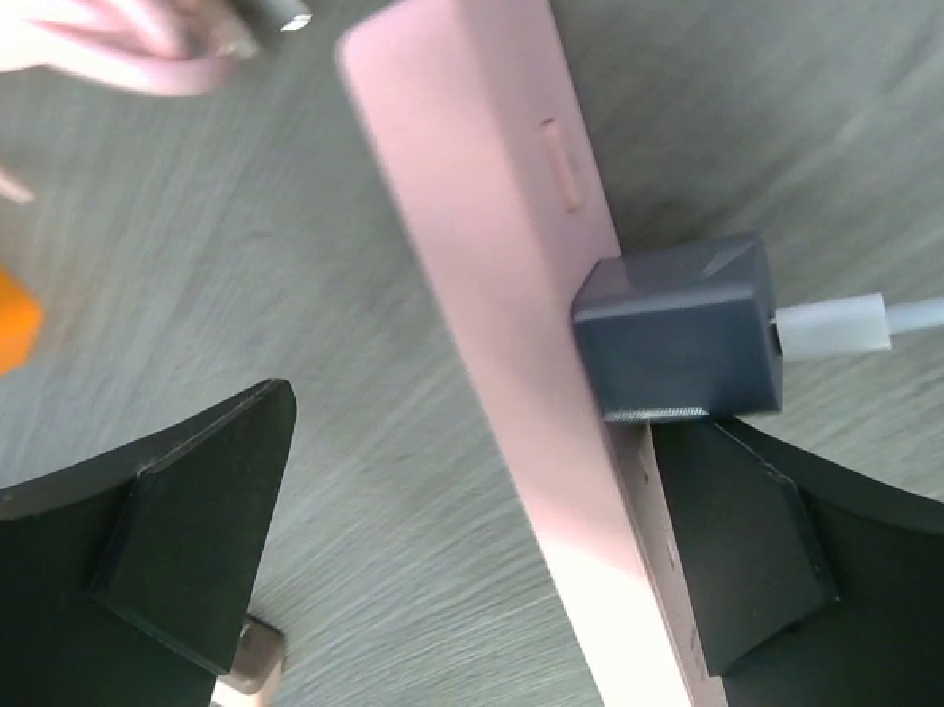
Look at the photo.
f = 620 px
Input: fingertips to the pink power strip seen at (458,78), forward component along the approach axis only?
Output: 1.3 cm ahead.
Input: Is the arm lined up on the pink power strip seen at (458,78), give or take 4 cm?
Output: no
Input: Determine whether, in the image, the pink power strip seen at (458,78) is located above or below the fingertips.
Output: In the image, the pink power strip seen at (458,78) is above the fingertips.
